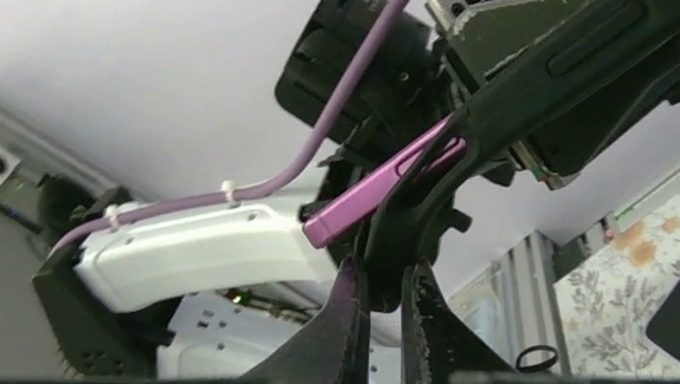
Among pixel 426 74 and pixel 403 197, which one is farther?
pixel 426 74

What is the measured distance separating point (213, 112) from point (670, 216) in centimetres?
50.8

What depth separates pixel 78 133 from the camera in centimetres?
77.1

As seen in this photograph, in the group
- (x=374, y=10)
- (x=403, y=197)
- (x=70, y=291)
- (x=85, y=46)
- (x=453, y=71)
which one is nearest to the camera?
(x=403, y=197)

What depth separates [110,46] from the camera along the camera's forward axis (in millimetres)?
696

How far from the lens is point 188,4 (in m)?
0.652

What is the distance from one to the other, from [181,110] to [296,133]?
0.139m

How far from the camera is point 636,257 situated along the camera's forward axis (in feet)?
1.816

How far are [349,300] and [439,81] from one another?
0.595 feet

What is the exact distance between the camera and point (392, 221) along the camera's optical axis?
0.142 m

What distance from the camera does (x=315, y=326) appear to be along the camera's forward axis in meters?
0.099

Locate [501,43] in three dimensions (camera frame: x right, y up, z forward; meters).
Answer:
(0.049, 0.045, 0.177)

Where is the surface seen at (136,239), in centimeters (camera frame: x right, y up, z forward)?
(-12.8, -3.0, 39.3)

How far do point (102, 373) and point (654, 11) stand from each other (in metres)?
0.431

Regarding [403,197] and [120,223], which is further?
[120,223]

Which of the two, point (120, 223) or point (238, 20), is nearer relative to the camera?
point (120, 223)

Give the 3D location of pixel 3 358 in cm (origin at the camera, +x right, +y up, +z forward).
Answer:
(-106.2, -52.9, 198.5)

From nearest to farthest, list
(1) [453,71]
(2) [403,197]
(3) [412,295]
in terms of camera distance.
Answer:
(3) [412,295], (2) [403,197], (1) [453,71]

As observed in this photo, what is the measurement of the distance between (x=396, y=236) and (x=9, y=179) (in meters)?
0.741

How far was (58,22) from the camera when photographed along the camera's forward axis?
691mm

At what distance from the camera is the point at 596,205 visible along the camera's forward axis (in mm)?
695

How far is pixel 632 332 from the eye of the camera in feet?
1.657
